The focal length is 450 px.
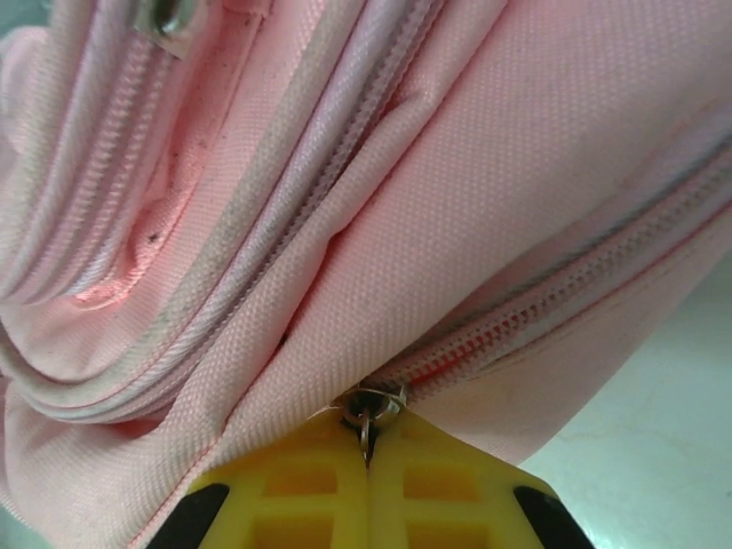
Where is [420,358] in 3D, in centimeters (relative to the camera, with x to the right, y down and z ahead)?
(1.2, 1.8, 9.9)

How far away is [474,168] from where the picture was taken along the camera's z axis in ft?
0.272

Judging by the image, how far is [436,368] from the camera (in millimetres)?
100

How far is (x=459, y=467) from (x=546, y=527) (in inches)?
0.67

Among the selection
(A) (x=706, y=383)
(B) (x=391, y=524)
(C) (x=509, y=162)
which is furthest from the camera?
(A) (x=706, y=383)

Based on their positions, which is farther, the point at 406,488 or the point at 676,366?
the point at 676,366

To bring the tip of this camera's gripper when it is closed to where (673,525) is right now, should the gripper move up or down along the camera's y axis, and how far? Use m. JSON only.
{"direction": "down", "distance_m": 0.038}

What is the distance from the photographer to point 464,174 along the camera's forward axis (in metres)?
0.083

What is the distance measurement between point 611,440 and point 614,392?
0.048ft

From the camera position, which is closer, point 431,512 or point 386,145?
point 431,512

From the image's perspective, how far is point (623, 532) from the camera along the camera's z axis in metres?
0.133

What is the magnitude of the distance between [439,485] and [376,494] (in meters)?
0.013

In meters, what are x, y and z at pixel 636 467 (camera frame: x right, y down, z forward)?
(0.081, 0.057, 0.131)

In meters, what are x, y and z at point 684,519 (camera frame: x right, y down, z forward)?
(0.090, 0.069, 0.125)

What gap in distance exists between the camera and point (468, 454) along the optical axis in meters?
0.072

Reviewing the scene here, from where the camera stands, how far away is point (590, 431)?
13.8 cm

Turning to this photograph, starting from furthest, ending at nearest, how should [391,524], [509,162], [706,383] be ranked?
[706,383], [509,162], [391,524]

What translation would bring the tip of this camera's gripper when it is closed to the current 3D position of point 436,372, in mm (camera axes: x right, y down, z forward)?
(15, -12, 7)

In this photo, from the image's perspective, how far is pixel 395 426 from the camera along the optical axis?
0.083 m

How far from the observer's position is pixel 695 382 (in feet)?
0.405

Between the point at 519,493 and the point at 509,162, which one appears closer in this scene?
the point at 519,493

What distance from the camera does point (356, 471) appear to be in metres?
0.067

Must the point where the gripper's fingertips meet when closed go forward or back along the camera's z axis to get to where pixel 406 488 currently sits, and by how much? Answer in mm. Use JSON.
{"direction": "back", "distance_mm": 27}

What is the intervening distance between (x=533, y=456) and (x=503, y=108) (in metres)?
0.116

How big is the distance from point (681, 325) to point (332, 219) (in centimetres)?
10.6

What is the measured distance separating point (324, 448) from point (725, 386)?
0.114 metres

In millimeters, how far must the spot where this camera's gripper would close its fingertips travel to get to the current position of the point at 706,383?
97
